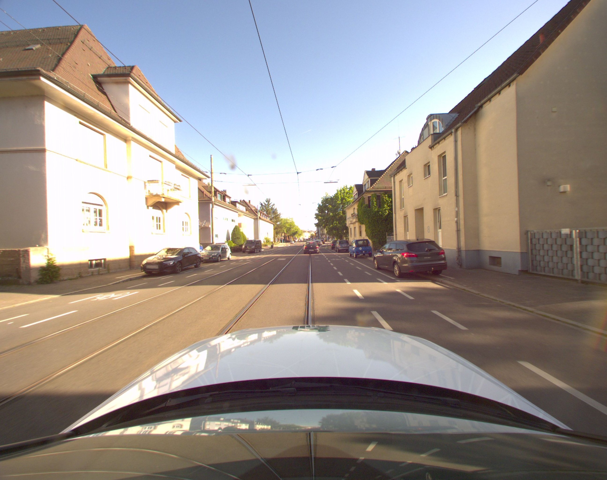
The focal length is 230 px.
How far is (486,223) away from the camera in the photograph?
9760 mm

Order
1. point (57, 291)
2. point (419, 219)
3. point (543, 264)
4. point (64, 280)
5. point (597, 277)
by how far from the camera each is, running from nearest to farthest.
point (597, 277) < point (543, 264) < point (57, 291) < point (64, 280) < point (419, 219)

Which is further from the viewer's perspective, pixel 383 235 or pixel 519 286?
pixel 383 235

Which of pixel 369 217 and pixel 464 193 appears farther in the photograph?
pixel 369 217

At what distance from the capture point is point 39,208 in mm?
9938

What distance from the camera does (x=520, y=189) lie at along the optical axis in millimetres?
8216

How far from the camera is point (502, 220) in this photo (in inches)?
350

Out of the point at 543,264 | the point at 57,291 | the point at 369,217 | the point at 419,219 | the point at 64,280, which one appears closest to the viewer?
the point at 543,264

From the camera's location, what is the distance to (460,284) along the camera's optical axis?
729 cm

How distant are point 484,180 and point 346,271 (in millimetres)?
7148

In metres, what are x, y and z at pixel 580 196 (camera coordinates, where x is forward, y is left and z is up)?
(8.18, -9.81, 1.49)

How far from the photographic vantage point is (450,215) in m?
11.2

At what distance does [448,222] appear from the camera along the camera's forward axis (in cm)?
1139

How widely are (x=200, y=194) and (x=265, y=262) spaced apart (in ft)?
65.5

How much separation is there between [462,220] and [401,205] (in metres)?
7.29

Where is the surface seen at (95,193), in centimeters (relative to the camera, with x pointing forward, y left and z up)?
(1216, 1136, 239)

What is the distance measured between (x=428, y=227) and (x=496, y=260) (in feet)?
13.4

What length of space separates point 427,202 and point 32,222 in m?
19.4

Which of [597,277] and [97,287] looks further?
[97,287]

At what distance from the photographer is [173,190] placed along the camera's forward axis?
1702 centimetres

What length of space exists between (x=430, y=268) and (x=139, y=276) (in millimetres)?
13595

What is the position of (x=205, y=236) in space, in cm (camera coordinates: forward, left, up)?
(3037, 1362, 32)

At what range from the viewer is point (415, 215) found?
1497 centimetres
